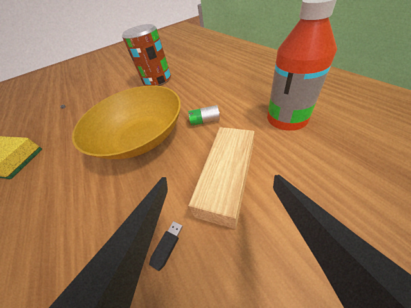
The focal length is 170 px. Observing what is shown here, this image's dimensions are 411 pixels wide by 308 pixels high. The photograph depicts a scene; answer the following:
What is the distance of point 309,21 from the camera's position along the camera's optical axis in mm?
173

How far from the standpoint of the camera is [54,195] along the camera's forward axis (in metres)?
0.246

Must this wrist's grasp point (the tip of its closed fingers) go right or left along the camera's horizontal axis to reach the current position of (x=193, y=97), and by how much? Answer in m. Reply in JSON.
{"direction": "left", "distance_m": 0.038}

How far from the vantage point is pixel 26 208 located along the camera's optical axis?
240mm

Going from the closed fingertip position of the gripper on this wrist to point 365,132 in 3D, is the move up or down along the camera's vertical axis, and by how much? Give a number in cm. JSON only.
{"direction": "up", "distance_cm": 5.1}

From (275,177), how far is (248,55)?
0.429 m

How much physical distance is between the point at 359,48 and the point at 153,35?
455 mm

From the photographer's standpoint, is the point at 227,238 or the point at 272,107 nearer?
the point at 227,238

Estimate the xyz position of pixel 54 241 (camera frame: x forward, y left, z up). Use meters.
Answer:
(0.202, 0.179, -0.104)

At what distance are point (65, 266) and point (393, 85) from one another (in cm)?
53.4

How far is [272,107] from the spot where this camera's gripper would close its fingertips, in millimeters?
173

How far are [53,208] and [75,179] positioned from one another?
4.6 centimetres

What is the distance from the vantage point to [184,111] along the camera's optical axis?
0.332 metres

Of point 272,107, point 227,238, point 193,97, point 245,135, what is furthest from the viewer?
point 193,97

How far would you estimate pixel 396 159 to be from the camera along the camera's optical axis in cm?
20.4

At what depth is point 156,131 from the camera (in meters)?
0.298

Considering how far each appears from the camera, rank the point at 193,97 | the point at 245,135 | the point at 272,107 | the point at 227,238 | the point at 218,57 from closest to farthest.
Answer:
the point at 227,238
the point at 245,135
the point at 272,107
the point at 193,97
the point at 218,57

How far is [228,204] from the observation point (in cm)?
16.3

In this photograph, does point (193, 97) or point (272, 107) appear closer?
point (272, 107)

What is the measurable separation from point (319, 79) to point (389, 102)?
16.8 cm

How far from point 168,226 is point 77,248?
0.106 m

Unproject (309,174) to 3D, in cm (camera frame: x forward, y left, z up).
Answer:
(20.9, -12.7, -2.5)

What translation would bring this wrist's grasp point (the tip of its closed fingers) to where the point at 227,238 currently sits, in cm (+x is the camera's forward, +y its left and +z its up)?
(4.1, -1.1, -6.5)

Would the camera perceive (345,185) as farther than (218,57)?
No

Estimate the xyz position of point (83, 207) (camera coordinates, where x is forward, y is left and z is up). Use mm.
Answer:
(226, 162, -71)

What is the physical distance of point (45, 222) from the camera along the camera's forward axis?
221 millimetres

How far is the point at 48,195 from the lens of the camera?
249 millimetres
